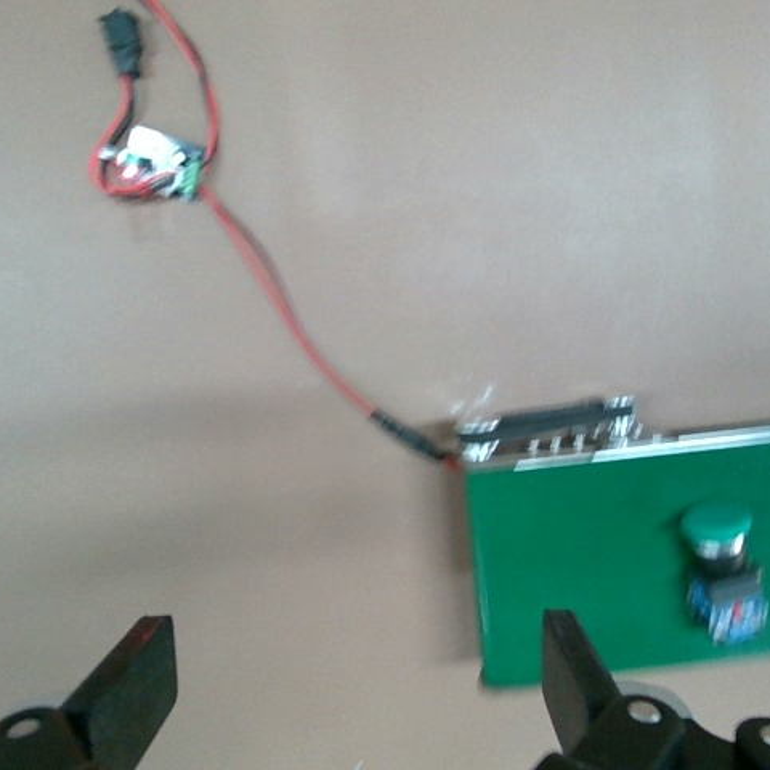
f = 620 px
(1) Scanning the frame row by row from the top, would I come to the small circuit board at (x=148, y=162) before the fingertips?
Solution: yes
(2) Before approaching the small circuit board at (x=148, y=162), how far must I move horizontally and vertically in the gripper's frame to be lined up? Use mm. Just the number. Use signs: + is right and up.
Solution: [-154, 190]
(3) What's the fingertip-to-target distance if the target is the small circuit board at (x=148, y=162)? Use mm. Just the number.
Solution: 353
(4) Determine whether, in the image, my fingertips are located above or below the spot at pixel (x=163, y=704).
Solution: above
